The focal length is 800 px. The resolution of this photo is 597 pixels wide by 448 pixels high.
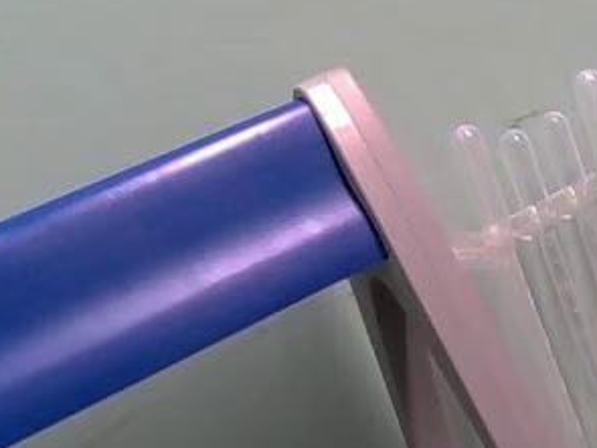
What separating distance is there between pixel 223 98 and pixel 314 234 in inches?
6.44

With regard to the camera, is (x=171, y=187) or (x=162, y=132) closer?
(x=171, y=187)

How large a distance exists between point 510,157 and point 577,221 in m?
0.058

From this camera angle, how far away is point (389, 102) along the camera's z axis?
1.533 feet

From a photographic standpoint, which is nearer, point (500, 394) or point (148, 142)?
point (500, 394)

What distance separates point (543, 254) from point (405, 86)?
129mm

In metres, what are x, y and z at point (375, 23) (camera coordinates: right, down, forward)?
(0.045, -0.114, 0.465)

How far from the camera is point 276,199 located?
11.83 inches

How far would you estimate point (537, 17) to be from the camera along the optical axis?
49.4cm

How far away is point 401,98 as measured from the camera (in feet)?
1.540

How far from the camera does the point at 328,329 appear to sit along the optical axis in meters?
0.446

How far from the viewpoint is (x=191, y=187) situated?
0.296 meters

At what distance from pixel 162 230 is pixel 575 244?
0.286 metres

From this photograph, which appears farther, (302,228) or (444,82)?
(444,82)

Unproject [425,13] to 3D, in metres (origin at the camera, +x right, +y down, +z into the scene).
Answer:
(0.075, -0.123, 0.474)

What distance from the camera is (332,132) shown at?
12.07 inches

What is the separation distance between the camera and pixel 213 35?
440 mm

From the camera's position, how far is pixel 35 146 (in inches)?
16.39

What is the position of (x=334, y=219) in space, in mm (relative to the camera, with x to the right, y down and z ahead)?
(14, -1, 304)

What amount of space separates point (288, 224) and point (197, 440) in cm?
17.9

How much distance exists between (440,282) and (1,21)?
25.2 centimetres
